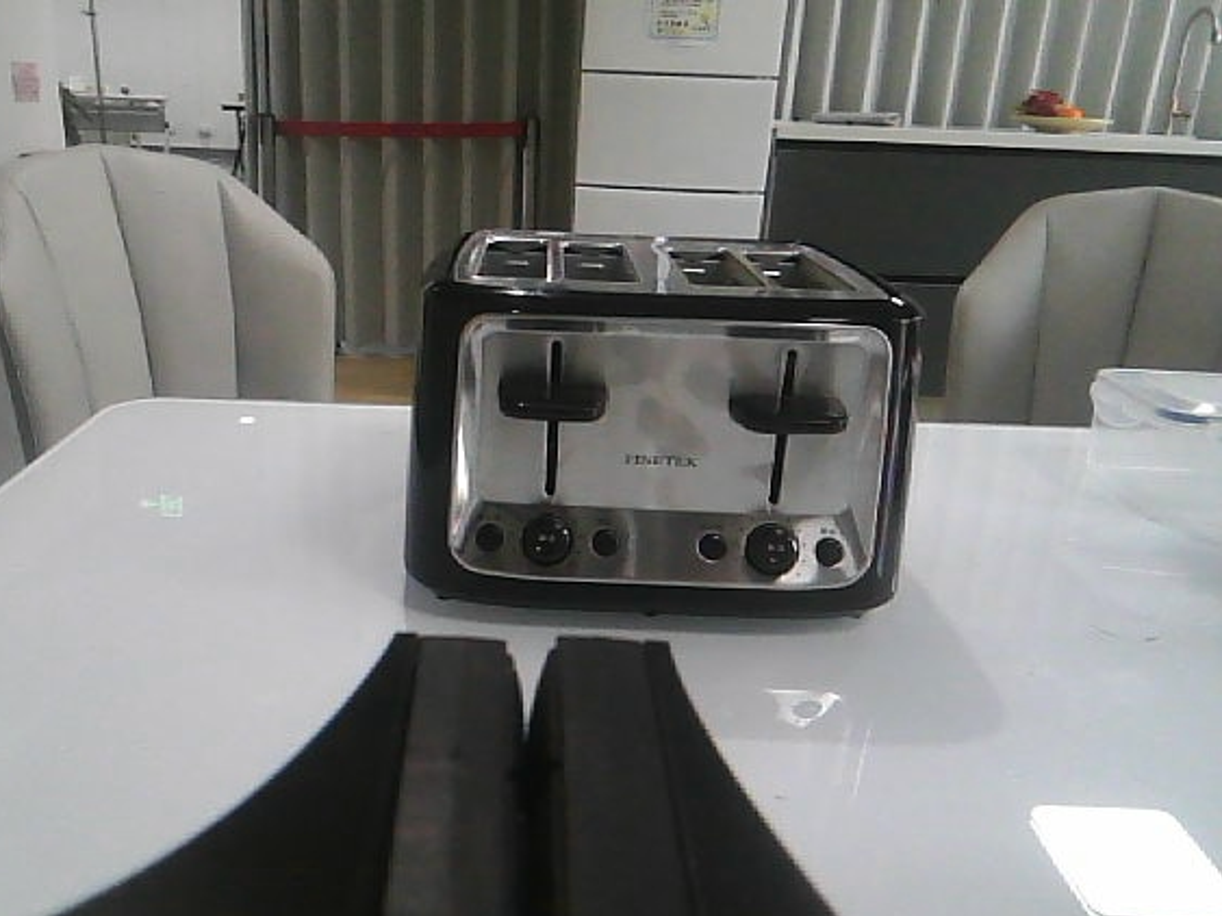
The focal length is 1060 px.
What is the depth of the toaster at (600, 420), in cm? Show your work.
True size ≈ 25.2 cm
Edges: (413, 408), (911, 440)
Size in the image = √((911 - 413)² + (440 - 408)²) = 499 px
Depth = focal length · true size / size in the image = 1060 · 25.2 / 499 = 53.5 cm
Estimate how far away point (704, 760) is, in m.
0.093
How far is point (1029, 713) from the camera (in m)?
0.505
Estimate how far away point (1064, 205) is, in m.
1.747
